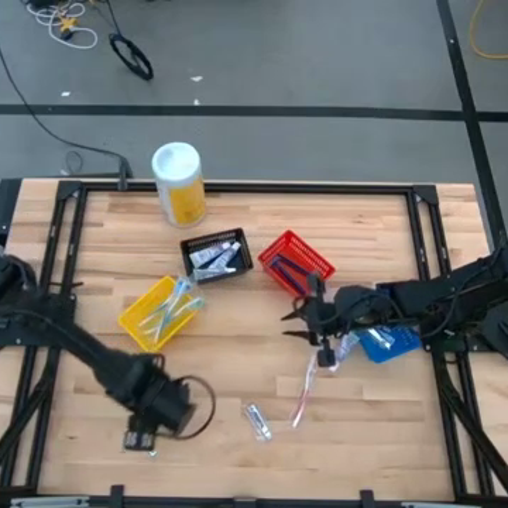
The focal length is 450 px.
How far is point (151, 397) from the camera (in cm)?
72.2
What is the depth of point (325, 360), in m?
0.851
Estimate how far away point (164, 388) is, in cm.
74.7
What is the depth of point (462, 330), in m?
0.906
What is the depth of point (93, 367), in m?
0.669
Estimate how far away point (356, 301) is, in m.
0.769
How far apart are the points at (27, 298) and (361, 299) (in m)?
0.526
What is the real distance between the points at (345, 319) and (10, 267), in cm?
57.9
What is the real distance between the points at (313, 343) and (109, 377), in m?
0.401
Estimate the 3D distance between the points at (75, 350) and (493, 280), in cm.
64.8
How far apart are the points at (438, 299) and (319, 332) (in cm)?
20.9
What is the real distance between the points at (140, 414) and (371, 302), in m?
0.423
